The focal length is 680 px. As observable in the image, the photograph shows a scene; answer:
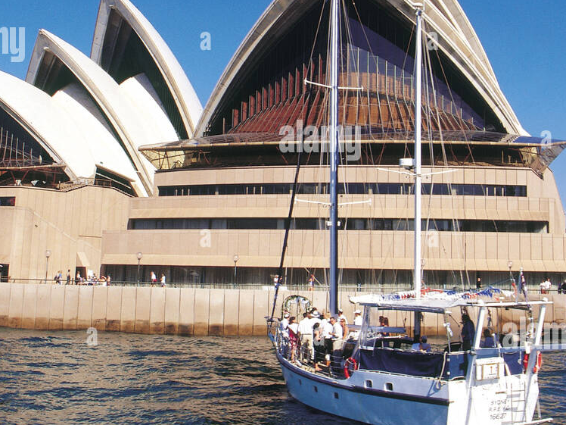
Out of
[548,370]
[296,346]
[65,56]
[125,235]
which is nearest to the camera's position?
[296,346]

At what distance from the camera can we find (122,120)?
203 ft

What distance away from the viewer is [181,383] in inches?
919

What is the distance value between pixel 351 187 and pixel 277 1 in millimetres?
17518

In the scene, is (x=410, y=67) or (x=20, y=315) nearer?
(x=20, y=315)

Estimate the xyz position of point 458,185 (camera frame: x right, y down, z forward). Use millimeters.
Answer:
(11205, -1744, 42887)

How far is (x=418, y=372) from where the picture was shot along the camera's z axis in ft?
54.8

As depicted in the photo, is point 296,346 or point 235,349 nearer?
point 296,346

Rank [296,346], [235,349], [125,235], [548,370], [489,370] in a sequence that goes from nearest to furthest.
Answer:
[489,370]
[296,346]
[548,370]
[235,349]
[125,235]

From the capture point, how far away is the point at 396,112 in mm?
49722

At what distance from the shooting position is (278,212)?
44.1 meters

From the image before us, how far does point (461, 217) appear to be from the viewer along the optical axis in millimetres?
41780

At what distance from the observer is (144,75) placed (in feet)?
234

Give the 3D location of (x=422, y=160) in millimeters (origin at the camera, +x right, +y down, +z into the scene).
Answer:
(9541, -3570, 45857)

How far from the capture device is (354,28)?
2102 inches

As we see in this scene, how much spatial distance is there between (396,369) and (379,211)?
25.6 metres

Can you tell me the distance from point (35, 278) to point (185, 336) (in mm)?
16630

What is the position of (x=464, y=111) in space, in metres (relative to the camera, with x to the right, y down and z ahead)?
(14.41, -7.96, 52.78)

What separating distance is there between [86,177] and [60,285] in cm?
1658

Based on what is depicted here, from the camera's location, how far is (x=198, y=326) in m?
37.7

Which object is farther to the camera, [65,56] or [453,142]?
[65,56]

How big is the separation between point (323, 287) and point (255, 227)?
7458 mm

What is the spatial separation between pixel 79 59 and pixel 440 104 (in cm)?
3361
